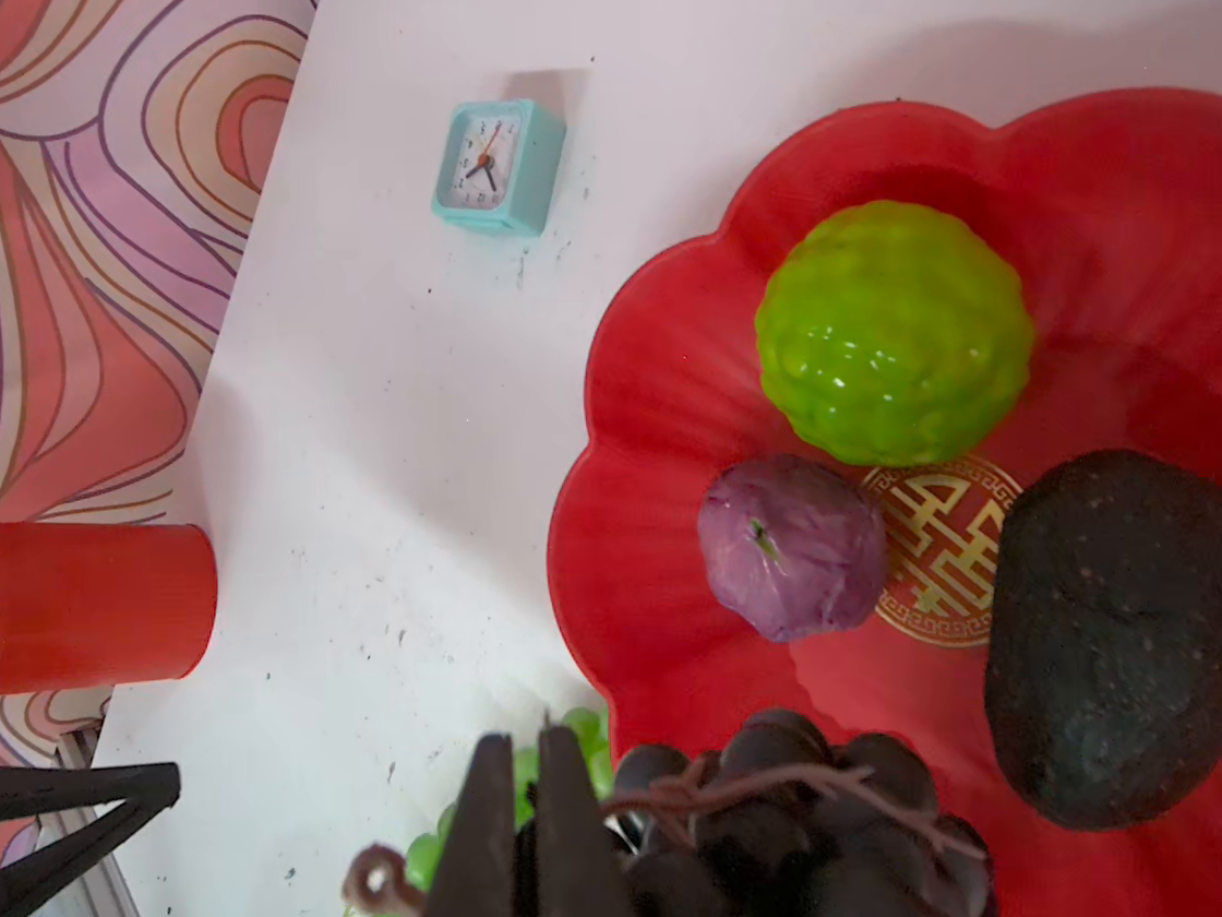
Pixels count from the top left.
How wide is the small purple fruit seen at column 790, row 544 where the fingers would close on it, in centimetres?

roughly 5.7 cm

Find the distance between the teal clock seen at column 499, row 165 and the black avocado seen at column 1134, row 642. [centimetres]

Roughly 31.3 cm.

Estimate the camera's range to the small purple fruit seen at column 790, row 544. [centimetres]

I'd estimate 22.8 cm.

Between the teal clock seen at column 499, row 165 and the bumpy lime-green ball seen at column 894, row 337, which is further from where the shot was taken?

The teal clock is further away.

the depth at the black avocado seen at column 1134, row 642, in centimetres?

About 17.2 cm.

